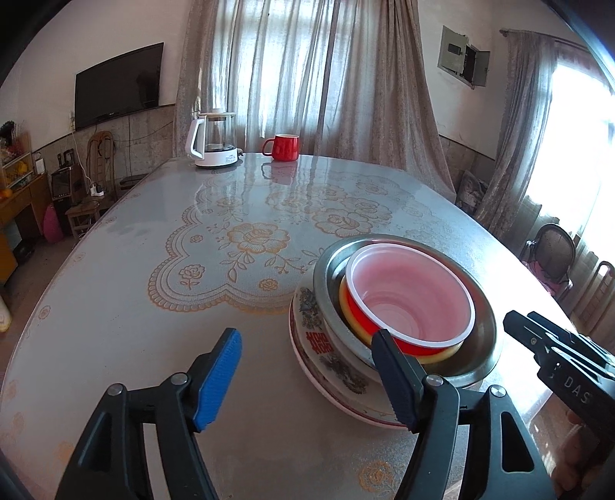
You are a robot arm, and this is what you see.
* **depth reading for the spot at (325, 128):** 165.1 cm
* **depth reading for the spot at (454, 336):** 15.1 cm
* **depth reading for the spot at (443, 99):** 164.7 cm
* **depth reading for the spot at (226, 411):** 14.7 cm
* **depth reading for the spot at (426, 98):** 138.4 cm
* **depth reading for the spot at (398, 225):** 43.9 cm
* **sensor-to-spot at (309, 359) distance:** 15.5 cm
